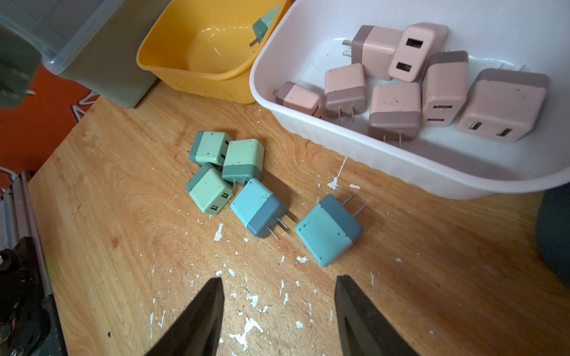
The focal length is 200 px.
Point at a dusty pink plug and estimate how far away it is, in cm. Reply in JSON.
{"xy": [294, 95], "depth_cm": 20.8}
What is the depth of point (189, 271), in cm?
23.0
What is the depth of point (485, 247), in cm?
15.0
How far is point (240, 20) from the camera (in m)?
0.343
